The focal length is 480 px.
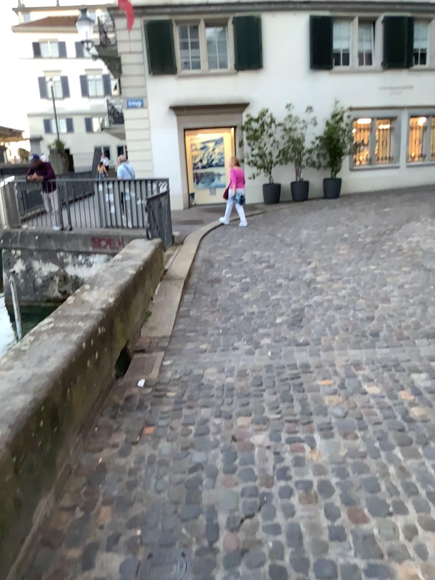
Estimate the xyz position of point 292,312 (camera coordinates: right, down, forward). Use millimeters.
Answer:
(786, 301, 4977)

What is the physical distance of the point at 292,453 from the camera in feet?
8.57

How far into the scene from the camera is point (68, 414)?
2623mm

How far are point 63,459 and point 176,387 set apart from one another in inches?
45.4

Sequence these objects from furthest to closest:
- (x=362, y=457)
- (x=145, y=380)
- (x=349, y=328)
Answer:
(x=349, y=328), (x=145, y=380), (x=362, y=457)

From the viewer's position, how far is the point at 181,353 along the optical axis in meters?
4.20

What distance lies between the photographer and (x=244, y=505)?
224 centimetres

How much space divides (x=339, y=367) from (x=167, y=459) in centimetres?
158

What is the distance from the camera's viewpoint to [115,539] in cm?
210

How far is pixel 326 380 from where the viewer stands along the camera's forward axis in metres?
3.42

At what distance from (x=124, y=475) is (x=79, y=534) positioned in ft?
1.46

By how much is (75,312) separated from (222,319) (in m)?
1.85

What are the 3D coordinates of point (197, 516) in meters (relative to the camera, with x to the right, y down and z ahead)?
(-0.09, 1.06, 2.19)

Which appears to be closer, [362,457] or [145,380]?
[362,457]

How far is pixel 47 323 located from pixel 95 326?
0.32 meters

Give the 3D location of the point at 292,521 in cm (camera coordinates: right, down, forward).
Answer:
(33, 105, 211)

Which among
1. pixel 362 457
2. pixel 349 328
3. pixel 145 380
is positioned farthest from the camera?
pixel 349 328

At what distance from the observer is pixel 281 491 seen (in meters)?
2.31

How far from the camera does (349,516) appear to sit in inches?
83.2

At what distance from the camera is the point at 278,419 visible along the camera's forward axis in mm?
2967

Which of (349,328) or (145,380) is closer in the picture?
(145,380)

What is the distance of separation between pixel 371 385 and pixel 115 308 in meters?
2.07
